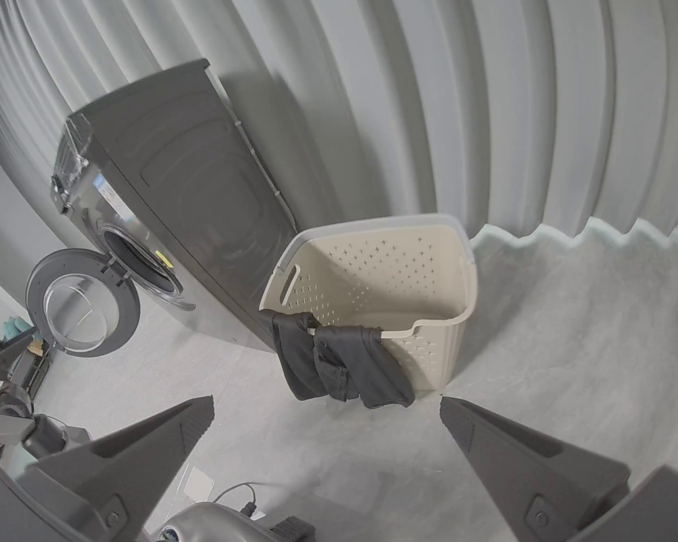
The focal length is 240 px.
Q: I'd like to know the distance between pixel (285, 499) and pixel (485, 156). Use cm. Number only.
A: 109.8
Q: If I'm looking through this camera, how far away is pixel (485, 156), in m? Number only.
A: 0.637
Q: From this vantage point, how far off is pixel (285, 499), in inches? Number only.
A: 18.1
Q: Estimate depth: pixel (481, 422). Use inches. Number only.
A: 2.8
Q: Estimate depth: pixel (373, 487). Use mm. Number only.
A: 438
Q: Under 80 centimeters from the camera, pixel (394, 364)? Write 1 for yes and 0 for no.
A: 1
